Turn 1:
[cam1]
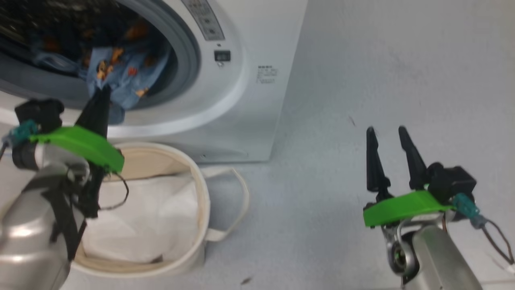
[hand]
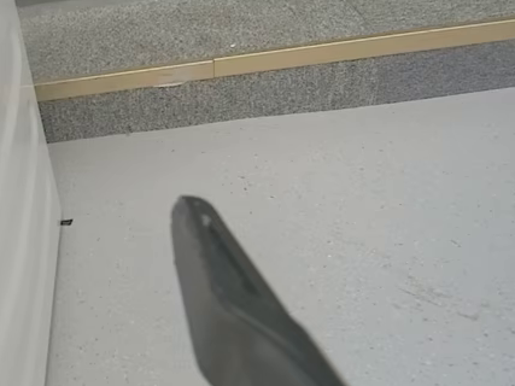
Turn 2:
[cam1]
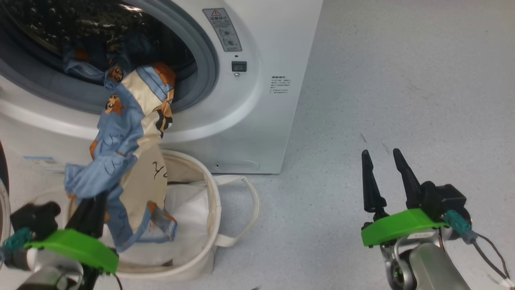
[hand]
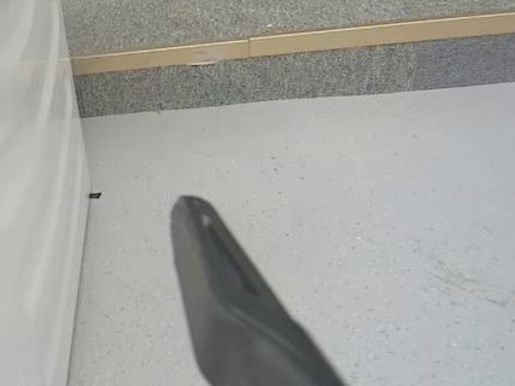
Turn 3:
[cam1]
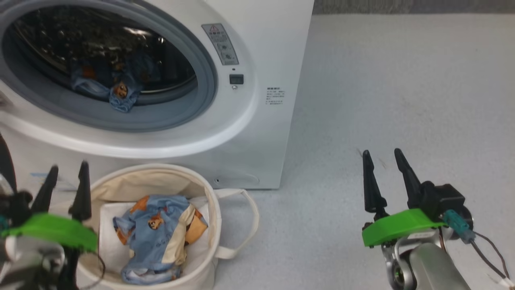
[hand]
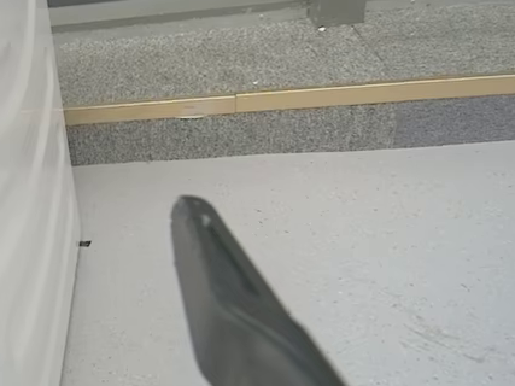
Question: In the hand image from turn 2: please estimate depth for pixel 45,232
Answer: 51.3 cm

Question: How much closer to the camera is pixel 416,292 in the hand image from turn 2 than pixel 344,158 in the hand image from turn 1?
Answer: 19.6 cm

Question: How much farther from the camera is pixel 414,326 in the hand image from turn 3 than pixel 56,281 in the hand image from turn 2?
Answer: 22.8 cm

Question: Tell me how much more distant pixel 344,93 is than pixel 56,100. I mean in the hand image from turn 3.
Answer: 33.3 cm

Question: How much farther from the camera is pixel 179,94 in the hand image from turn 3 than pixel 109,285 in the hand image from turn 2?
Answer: 25.7 cm

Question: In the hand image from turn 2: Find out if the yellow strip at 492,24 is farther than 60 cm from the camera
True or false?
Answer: true

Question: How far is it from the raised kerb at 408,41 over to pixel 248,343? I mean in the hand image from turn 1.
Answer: 95.9 cm

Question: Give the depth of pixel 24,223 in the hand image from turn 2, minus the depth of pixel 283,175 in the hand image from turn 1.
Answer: -46.3 cm

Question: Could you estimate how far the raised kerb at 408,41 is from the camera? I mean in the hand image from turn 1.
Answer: 98.3 cm

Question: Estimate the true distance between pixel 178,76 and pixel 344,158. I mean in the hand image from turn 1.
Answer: 26.8 cm

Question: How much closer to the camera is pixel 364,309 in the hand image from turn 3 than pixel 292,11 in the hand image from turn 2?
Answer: 19.2 cm

